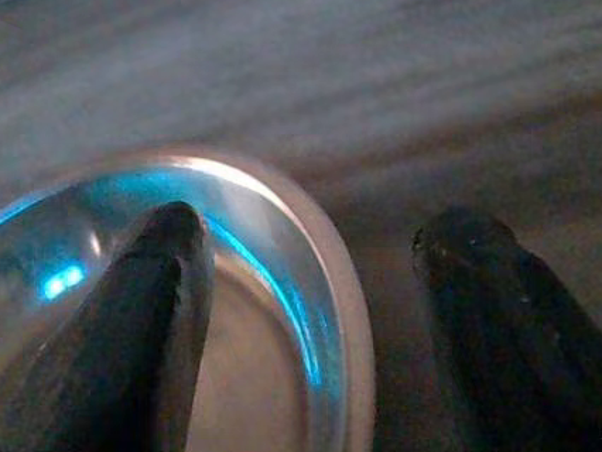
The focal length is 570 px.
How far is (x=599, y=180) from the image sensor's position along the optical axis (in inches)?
5.30

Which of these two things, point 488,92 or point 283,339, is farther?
point 488,92

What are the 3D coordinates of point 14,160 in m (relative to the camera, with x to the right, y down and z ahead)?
(-0.124, -0.028, 0.240)

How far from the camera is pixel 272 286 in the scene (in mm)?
144

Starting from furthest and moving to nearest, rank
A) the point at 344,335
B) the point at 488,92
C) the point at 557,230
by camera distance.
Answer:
the point at 488,92, the point at 557,230, the point at 344,335

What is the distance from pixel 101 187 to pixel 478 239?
0.406ft

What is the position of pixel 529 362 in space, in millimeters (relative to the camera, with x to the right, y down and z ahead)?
(25, 15, 66)

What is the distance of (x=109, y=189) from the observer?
17.4cm

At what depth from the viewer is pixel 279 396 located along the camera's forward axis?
12.8cm

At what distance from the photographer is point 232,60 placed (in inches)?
8.96

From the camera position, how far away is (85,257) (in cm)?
18.5

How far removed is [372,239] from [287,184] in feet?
0.089

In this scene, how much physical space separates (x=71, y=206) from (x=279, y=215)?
0.082m

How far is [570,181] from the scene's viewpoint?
13.7 centimetres

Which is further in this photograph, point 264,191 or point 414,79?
point 414,79

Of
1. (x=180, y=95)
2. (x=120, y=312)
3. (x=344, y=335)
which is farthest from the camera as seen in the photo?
(x=180, y=95)

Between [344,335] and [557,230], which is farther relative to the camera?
[557,230]

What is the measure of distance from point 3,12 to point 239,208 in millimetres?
322

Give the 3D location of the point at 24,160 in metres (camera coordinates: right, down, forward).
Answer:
(-0.118, -0.028, 0.236)

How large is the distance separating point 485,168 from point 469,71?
41 millimetres

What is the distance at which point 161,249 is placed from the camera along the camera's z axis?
0.080 meters

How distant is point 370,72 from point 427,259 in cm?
11.0

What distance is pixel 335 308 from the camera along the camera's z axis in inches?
4.10
